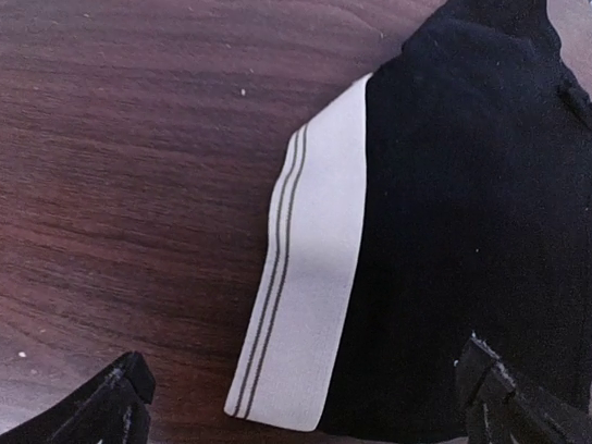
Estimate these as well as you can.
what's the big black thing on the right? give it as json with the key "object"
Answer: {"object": "black cloth garment with a white band"}
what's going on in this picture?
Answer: a black piece of fabric with a white striped band is lying on a dark wood-grain surface, with the dark tips of a gripper at the bottom edge.
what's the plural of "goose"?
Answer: geese
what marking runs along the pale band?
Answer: two thin dark stripes
How far is the underwear at (479, 172) from my fingertips in meters? Format: JSON
Answer: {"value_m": 0.116}
